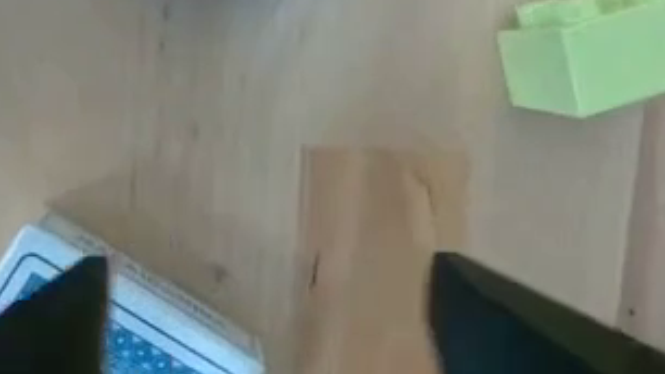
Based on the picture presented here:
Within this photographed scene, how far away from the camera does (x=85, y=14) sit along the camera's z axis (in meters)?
0.158

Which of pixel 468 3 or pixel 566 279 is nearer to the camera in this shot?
pixel 468 3

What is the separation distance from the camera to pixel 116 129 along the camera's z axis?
0.165 metres

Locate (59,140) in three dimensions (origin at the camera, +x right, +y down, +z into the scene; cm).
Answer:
(-6.6, -1.1, 16.3)

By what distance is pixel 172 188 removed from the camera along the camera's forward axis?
0.171 meters

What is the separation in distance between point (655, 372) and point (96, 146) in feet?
0.424

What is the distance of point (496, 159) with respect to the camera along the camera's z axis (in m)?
0.187

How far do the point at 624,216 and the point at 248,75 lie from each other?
105 mm

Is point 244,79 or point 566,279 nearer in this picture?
point 244,79

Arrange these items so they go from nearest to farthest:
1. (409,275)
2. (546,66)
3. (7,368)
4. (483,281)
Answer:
(7,368), (483,281), (546,66), (409,275)

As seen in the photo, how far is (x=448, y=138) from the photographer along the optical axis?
0.602 feet

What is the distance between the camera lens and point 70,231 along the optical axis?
16.6 cm

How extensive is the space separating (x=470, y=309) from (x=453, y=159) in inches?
3.65

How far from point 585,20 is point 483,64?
0.032 m

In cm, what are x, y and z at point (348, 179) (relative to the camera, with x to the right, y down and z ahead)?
(0.3, -0.2, 18.0)

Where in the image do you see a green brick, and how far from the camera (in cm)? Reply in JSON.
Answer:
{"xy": [611, 44], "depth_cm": 15.3}

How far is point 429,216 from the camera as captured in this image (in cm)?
18.7

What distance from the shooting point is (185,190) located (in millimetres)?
172
